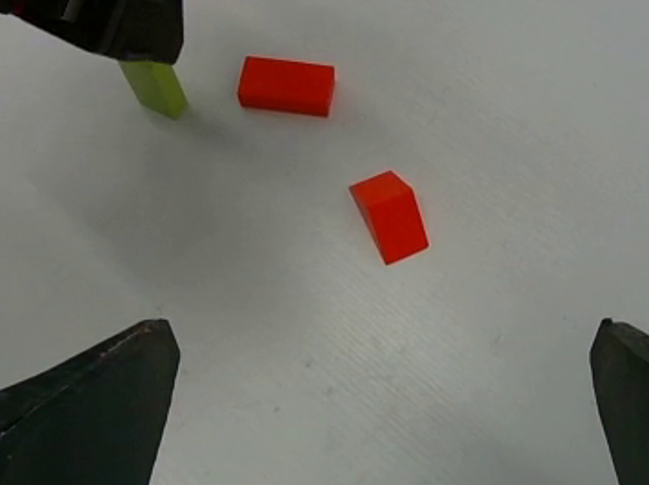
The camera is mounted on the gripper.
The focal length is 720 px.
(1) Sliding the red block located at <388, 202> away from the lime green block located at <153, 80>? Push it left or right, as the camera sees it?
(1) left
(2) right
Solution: (2)
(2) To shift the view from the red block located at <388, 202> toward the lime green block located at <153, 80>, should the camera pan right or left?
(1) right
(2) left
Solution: (2)
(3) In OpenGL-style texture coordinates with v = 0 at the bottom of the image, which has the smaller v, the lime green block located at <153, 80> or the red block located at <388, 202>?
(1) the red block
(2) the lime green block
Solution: (1)
